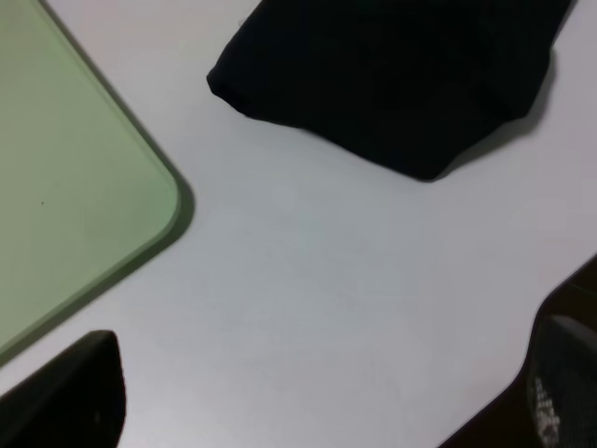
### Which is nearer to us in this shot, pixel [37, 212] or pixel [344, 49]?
pixel [344, 49]

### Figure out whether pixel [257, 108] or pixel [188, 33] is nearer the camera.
pixel [257, 108]

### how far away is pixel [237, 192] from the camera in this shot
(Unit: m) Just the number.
0.402

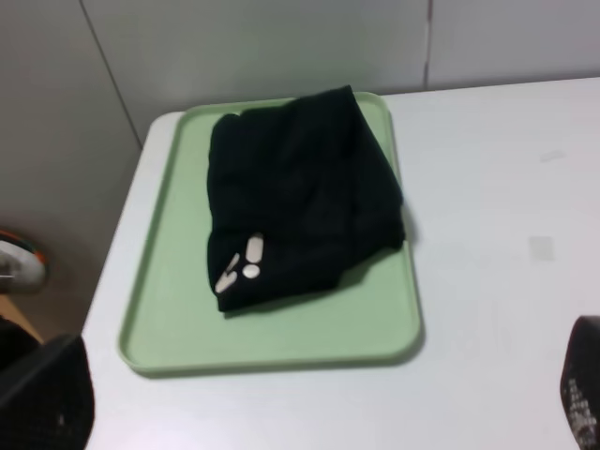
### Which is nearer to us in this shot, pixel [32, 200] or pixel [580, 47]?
pixel [580, 47]

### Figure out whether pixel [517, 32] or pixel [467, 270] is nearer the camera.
pixel [467, 270]

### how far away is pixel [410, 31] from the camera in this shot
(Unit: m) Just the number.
0.677

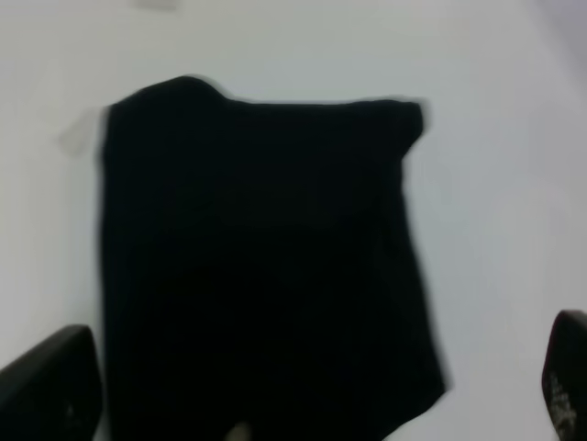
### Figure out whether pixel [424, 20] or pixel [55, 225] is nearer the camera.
pixel [55, 225]

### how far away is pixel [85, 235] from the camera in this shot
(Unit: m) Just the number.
0.260

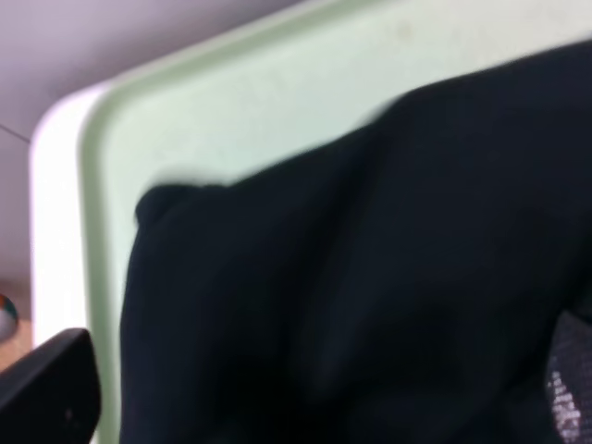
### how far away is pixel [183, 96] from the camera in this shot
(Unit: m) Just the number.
0.292

